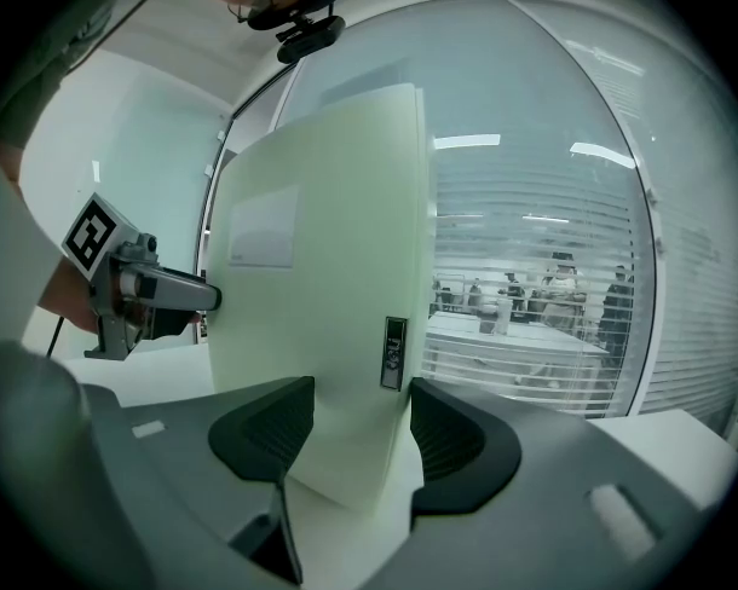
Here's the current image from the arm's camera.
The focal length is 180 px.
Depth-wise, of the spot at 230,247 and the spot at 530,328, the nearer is the spot at 230,247.
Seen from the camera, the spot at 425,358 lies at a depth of 32.2 centimetres.
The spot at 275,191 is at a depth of 10.3 centimetres.
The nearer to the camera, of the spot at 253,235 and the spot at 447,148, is the spot at 253,235.
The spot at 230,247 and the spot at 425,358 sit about 33.3 centimetres from each other.
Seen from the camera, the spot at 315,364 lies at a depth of 9.9 centimetres.
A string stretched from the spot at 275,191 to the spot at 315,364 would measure 11.4 centimetres.
